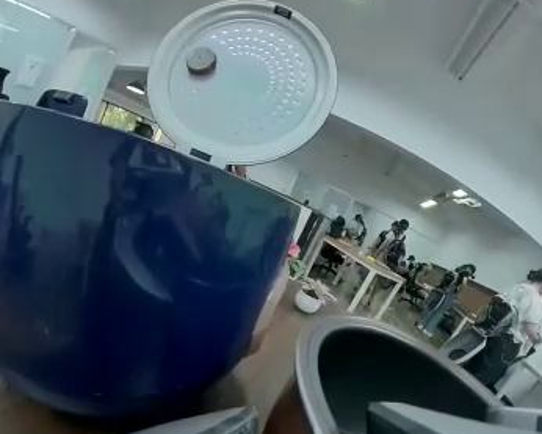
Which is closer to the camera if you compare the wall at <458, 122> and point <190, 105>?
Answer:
Point <190, 105> is the nearer one.
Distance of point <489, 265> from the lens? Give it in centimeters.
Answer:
Roughly 337.3 cm.
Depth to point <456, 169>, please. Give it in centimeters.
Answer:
It's about 230.5 cm away.
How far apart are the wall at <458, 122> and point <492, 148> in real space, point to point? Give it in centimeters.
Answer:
That's roughly 51.2 cm.
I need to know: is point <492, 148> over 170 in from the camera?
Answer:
no
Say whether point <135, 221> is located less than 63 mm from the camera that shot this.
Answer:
no
